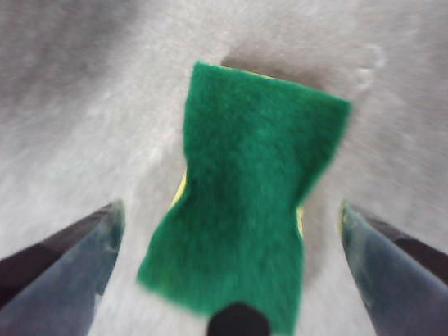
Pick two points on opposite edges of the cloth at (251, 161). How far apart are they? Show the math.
True size ≈ 9.8 cm
Endpoints: (212, 315), (273, 78)
Size in the image = √((273 - 212)² + (315 - 78)²) = 245 px
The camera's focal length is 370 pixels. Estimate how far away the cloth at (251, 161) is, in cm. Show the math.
Depth = focal length × true size / size in the image = 370 × 9.8 / 245 = 14.8 cm
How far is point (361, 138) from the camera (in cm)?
18.0
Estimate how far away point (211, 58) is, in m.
0.186
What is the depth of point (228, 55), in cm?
18.5
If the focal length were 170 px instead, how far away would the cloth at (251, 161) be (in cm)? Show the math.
Depth = focal length × true size / size in the image = 170 × 9.8 / 245 = 6.8 cm
